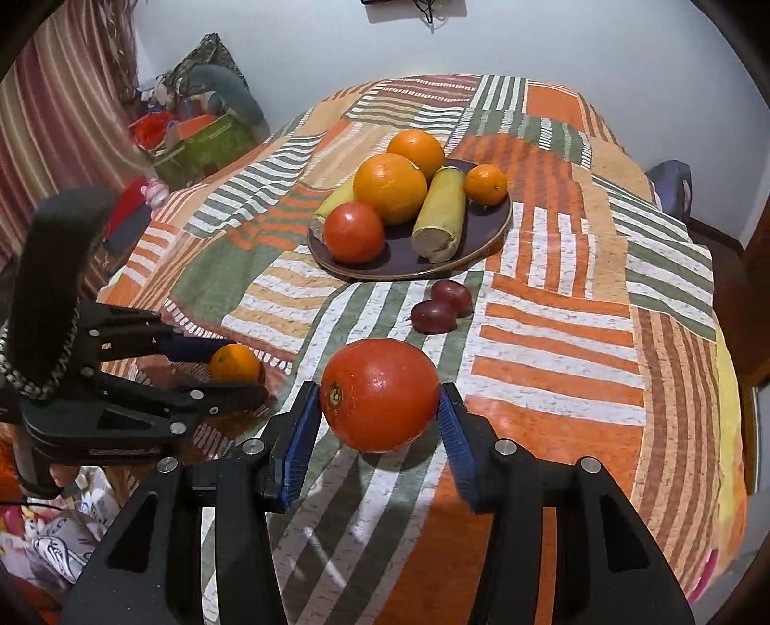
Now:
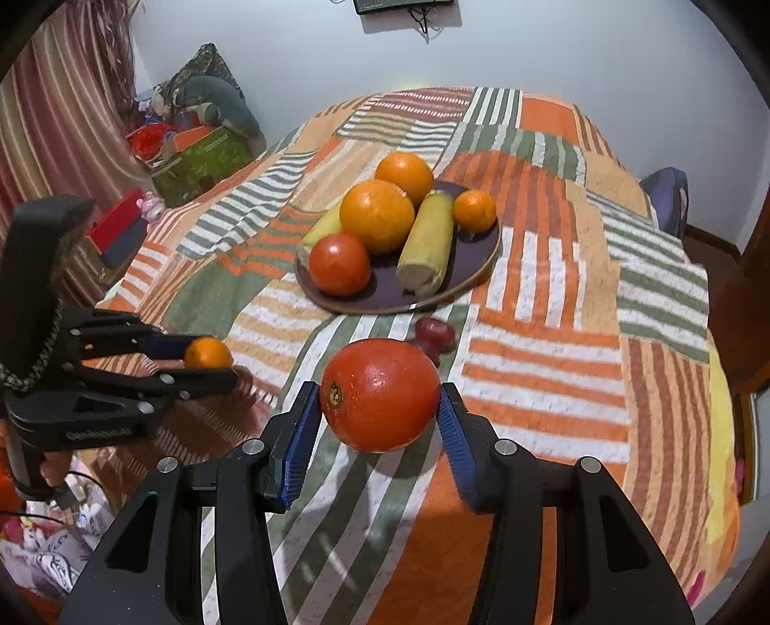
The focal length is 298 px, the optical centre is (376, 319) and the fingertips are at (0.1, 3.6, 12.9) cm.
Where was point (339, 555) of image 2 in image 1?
[346, 547]
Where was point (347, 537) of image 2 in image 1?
[355, 528]
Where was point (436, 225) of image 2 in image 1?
[450, 195]
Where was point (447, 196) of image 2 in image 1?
[459, 171]
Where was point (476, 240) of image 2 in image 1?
[488, 212]
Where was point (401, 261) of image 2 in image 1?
[417, 228]
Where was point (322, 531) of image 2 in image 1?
[329, 520]
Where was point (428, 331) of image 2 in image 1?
[445, 293]
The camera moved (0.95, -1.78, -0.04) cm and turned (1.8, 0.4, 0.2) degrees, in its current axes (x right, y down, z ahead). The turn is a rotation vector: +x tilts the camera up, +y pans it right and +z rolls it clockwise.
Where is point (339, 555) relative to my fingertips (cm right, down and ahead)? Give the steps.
Match in image 1: (346, 547)
Lens distortion: too large to triangulate
Estimated depth ≈ 11.0 cm
Right of the camera ≈ -1.8 cm
Down from the camera ≈ 11.4 cm
Offset = (right, down, depth) - fingertips = (-1.8, 11.4, 11.0) - (0.1, 3.6, 12.9) = (-1.9, 7.8, -1.9) cm
Would the fingertips close on that exact spot? no
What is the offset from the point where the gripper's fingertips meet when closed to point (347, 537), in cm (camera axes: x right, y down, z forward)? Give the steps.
Match in image 1: (355, 528)
Lens distortion: too large to triangulate
Estimated depth ≈ 11.9 cm
Right of the camera ≈ -1.4 cm
Down from the camera ≈ 10.9 cm
Offset = (right, down, depth) - fingertips = (-1.4, 10.9, 11.9) - (0.1, 3.6, 12.9) = (-1.5, 7.3, -1.0) cm
Would the fingertips close on that exact spot? no
